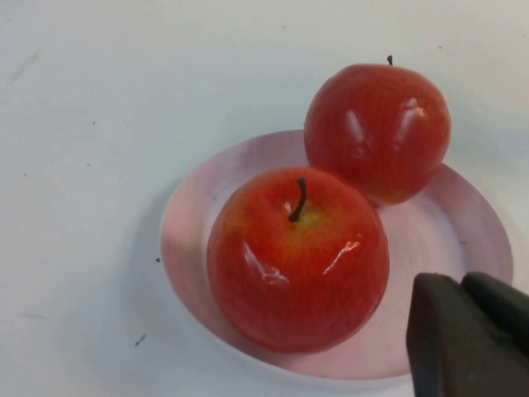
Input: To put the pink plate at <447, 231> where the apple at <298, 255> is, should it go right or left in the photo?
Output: left
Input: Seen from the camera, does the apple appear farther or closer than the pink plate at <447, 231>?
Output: closer
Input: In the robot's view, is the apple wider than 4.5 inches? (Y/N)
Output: N.
